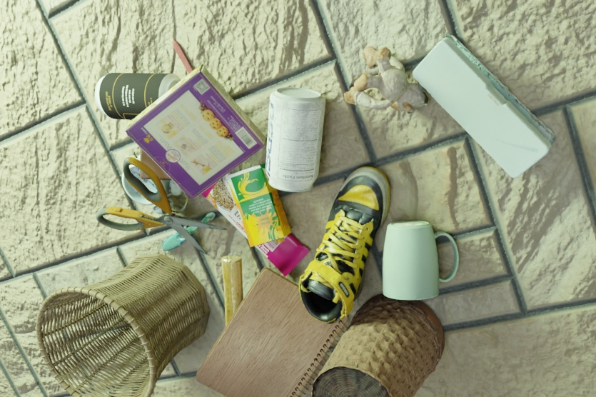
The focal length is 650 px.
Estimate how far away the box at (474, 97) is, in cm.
84.7
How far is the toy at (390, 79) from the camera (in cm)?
87.5
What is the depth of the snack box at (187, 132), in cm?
96.8
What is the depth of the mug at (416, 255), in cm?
94.7
